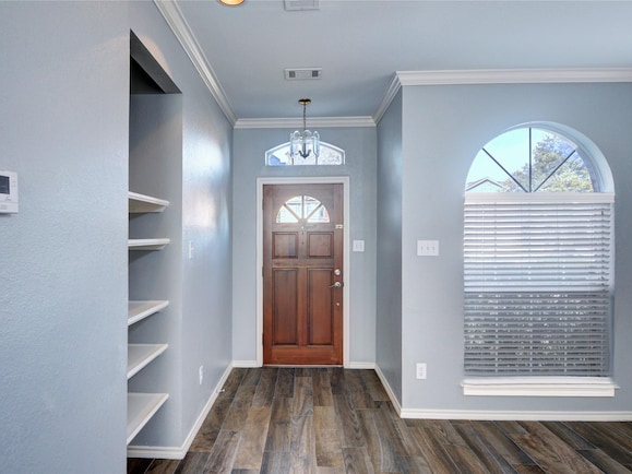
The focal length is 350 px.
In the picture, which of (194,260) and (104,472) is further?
(194,260)

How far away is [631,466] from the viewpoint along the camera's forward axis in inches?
85.9

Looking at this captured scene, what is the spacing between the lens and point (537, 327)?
2.74 m

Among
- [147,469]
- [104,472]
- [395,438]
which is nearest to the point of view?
[104,472]

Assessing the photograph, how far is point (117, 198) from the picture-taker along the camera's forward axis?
1419 millimetres

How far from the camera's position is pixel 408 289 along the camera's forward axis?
2.76m

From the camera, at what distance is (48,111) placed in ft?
3.34

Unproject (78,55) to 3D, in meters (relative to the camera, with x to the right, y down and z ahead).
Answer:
(-0.78, -0.60, 1.15)

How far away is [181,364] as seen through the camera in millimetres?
2206

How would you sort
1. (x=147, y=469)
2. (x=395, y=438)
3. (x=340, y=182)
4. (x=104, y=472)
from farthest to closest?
1. (x=340, y=182)
2. (x=395, y=438)
3. (x=147, y=469)
4. (x=104, y=472)

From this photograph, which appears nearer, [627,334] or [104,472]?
[104,472]

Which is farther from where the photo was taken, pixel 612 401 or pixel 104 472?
pixel 612 401

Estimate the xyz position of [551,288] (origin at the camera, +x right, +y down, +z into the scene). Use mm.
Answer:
(1832, 403, 2757)

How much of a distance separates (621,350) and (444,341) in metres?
1.34

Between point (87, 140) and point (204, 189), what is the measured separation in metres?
1.48

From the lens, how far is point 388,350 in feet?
10.7

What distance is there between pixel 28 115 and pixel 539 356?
3324 millimetres

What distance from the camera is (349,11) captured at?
1.98m

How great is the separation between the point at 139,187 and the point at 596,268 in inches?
133

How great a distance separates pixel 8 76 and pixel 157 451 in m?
2.20

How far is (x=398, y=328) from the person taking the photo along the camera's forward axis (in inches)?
113

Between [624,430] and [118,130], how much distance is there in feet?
12.3

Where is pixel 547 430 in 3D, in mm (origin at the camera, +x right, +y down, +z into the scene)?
(1683, 1409, 2580)
